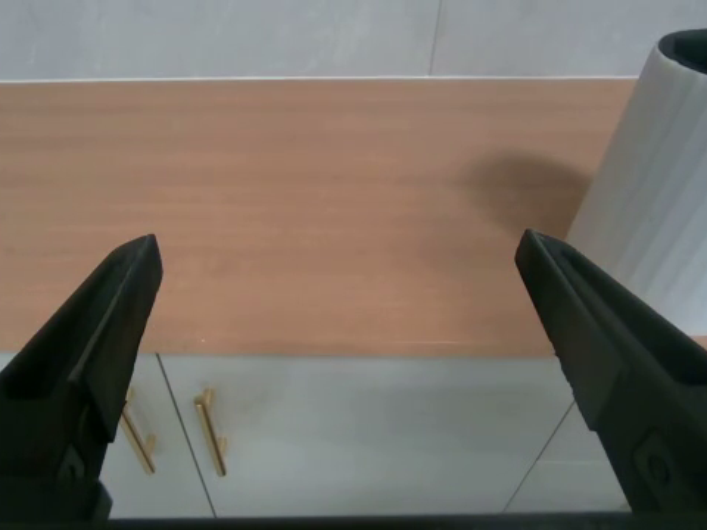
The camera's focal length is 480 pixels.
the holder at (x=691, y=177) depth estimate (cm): 36
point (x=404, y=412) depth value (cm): 49
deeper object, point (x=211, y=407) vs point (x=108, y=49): point (x=108, y=49)
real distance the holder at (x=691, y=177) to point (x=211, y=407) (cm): 44
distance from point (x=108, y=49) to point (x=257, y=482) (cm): 75
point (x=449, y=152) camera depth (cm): 66
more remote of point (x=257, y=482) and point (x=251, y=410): point (x=257, y=482)
